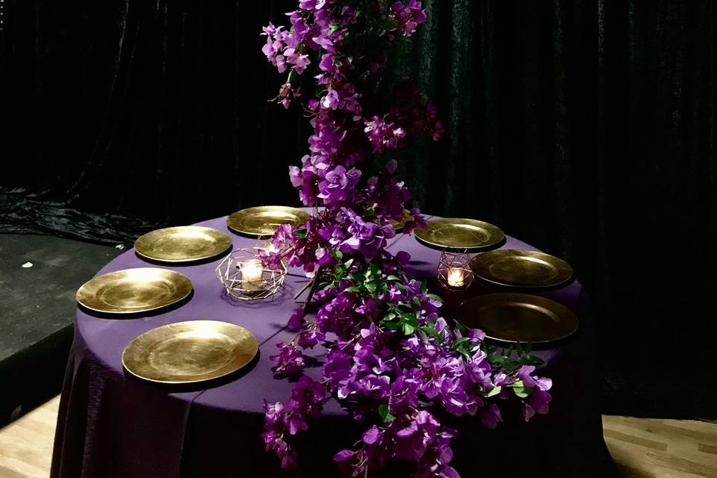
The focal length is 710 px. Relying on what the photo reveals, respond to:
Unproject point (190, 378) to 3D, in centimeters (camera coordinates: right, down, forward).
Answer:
(-30, 25, 129)

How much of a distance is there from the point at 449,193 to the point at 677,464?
1.26 m

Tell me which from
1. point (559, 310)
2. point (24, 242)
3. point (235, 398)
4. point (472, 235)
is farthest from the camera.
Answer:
point (24, 242)

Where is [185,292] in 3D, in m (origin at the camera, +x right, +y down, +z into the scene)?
(-0.40, 0.12, 1.63)

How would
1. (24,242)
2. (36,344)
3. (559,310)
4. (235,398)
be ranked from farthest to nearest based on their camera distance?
(24,242)
(36,344)
(559,310)
(235,398)

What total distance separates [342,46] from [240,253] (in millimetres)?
800

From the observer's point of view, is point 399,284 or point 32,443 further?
point 32,443

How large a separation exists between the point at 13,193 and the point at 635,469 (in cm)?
375

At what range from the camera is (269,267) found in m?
1.42

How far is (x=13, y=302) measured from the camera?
9.26 feet

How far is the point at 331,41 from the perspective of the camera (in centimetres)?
124

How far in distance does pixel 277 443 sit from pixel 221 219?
1156mm

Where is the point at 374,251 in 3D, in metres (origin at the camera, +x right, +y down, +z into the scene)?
(0.03, 0.02, 1.21)

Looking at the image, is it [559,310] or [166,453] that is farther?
[559,310]

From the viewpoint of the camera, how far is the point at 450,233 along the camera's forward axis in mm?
2039

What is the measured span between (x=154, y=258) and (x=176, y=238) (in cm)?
16

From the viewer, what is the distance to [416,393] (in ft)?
3.67

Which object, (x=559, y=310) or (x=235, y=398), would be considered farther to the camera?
(x=559, y=310)

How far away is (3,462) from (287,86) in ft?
5.37

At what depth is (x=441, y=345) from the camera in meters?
1.23

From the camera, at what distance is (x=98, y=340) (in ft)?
4.75

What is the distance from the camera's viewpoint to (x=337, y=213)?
4.04 feet

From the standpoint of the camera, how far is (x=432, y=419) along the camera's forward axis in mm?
1062
